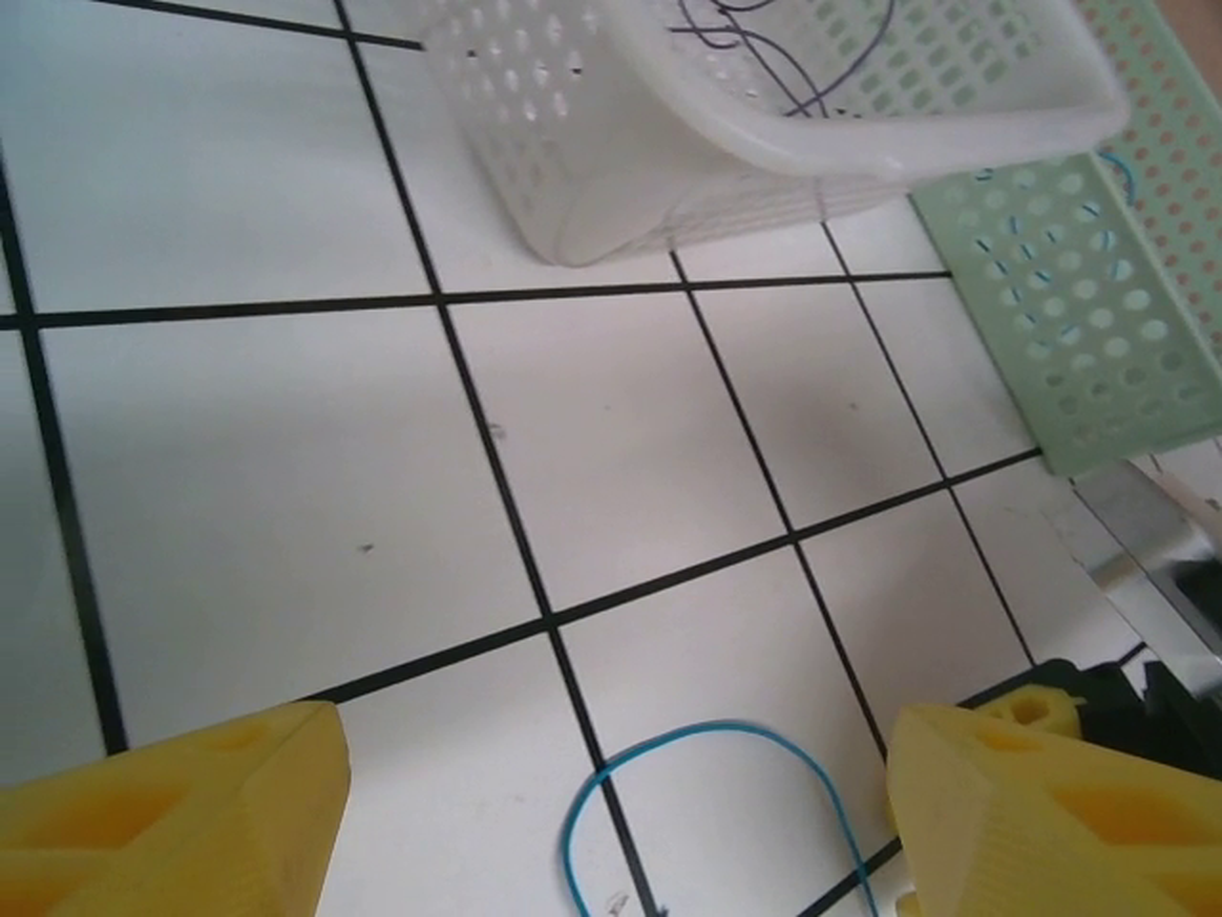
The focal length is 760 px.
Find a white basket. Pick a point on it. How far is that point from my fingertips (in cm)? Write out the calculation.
Where the fingertips would meet: at (618, 737), depth ≈ 9.4 cm
White basket: at (625, 134), depth ≈ 17.6 cm
Forward = object depth - fingertip depth = 17.6 - 9.4 = 8.2 cm
Right of the fingertips ≈ 0.3 cm
Down from the fingertips ≈ -11.1 cm
Distance = √(forward² + right² + down²) = √(8.2² + 0.3² + (-11.1)²) = 13.8 cm
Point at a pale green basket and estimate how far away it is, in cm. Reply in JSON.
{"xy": [1096, 310], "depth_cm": 32.9}
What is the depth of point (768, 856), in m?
0.210
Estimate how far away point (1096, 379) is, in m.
0.335
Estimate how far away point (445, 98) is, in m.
0.251
